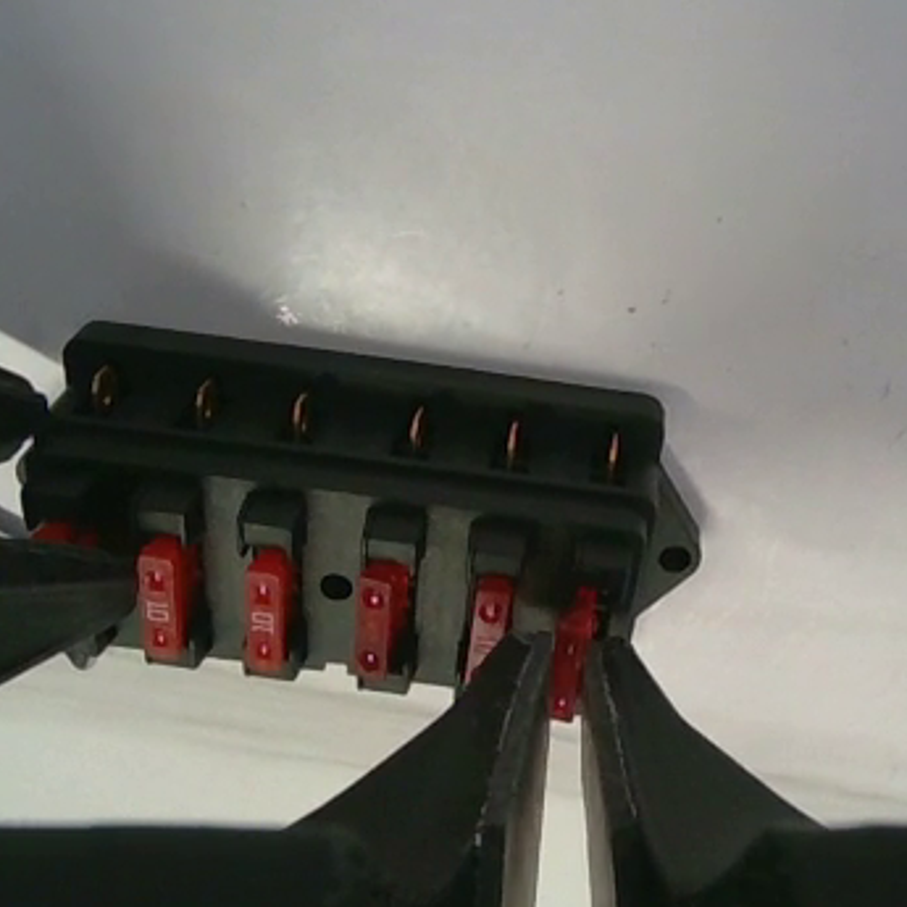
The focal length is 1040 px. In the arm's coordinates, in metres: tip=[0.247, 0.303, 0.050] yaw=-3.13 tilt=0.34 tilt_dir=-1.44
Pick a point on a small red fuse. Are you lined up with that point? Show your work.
Small red fuse: pixel (385, 582)
Spot straight below the gripper: (547, 629)
Error right in the image ≈ -0.023 m
Error up in the image ≈ 0.010 m
Image right, in the arm's axes = (cos(yaw), sin(yaw)) = (cos(-3.13), sin(-3.13)) = (-1.000, -0.012)
Image up, in the arm's axes = (-sin(yaw), cos(yaw)) = (0.012, -1.000)
Move = error right × image right + error up × image up = -0.023 × (-1.000, -0.012) + 0.010 × (0.012, -1.000) = (0.023, -0.010) m
Goal = tip + move = (0.247, 0.303) + (0.023, -0.010) = (0.270, 0.293) m
Distance to move = √(0.023² + (-0.010)²) = 0.025 m
Lined up (within 0.02 m)? 0.025 ≥ 0.02, so no
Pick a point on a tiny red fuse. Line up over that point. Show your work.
Tiny red fuse: pixel (169, 569)
Spot straight below the gripper: (547, 629)
Error right in the image ≈ -0.053 m
Error up in the image ≈ 0.014 m
Image right, in the arm's axes = (cos(yaw), sin(yaw)) = (cos(-3.13), sin(-3.13)) = (-1.000, -0.012)
Image up, in the arm's axes = (-sin(yaw), cos(yaw)) = (0.012, -1.000)
Move = error right × image right + error up × image up = -0.053 × (-1.000, -0.012) + 0.014 × (0.012, -1.000) = (0.053, -0.013) m
Goal = tip + move = (0.247, 0.303) + (0.053, -0.013) = (0.300, 0.290) m
Distance to move = √(0.053² + (-0.013)²) = 0.055 m
Lined up before the move (within 0.02 m)? 0.055 ≥ 0.02, so no
